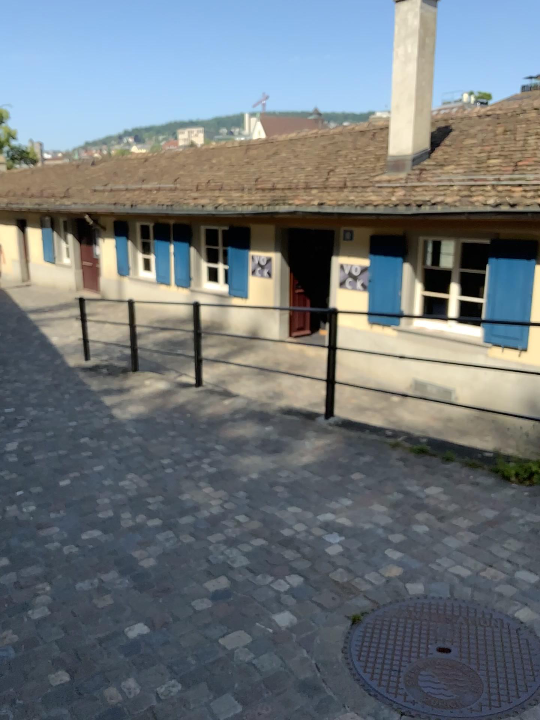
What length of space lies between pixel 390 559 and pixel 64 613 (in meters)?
1.51

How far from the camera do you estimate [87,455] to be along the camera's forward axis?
4.75 metres

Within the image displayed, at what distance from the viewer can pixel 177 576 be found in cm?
289

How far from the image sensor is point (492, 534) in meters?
3.12

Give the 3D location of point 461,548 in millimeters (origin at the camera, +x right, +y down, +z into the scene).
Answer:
(937, 939, 2996)

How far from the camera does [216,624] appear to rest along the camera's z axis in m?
2.49

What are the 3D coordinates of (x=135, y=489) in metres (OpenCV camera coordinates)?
(-0.90, 0.87, 4.02)

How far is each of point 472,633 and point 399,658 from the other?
33 cm

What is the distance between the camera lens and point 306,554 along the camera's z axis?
3.04 metres

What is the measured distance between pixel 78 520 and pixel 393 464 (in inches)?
82.7

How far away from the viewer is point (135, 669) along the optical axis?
225cm

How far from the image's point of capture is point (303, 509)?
11.8 ft

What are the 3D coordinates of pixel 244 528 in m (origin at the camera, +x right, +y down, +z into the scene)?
(-0.15, 0.95, 3.37)

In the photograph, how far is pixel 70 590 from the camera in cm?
282

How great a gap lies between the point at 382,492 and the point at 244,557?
110 cm

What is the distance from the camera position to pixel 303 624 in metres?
2.46
